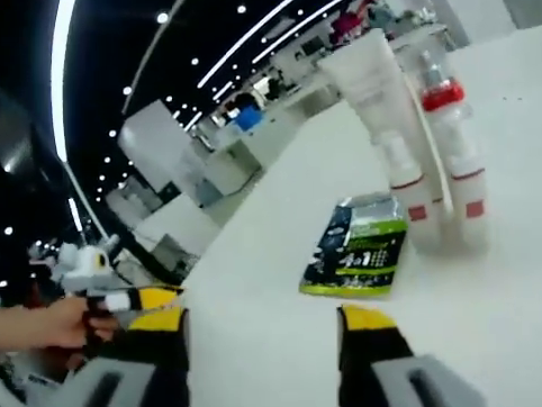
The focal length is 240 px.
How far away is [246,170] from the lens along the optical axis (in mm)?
3811

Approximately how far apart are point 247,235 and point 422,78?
41.3 cm

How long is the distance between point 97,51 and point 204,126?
3.10 metres

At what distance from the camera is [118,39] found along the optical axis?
1955mm

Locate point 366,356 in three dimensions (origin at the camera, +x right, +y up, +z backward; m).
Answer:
(0.035, -0.055, -0.066)

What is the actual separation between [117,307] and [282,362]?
21.9cm

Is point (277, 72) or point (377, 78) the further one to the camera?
point (277, 72)

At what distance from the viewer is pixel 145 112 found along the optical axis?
3.90m

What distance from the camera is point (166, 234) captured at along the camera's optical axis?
1.78 metres

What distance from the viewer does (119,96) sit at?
122.43 inches

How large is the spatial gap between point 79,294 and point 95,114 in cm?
410.9

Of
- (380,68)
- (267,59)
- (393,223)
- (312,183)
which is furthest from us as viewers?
(267,59)

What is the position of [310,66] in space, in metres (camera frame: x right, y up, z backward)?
(0.930, 3.115, -4.678)

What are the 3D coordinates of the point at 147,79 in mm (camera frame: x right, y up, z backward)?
(-2180, 2234, -3365)

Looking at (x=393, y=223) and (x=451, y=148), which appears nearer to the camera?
(x=451, y=148)

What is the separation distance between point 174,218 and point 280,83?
4.45 m

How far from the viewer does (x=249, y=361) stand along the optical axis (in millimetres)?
211

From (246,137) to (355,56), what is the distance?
9.497 ft

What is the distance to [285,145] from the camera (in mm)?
2779

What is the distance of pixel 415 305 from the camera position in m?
0.15

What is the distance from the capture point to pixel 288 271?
11.85 inches

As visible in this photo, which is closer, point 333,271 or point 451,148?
point 451,148

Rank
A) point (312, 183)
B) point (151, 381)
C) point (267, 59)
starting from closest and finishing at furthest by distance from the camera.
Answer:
point (151, 381), point (312, 183), point (267, 59)
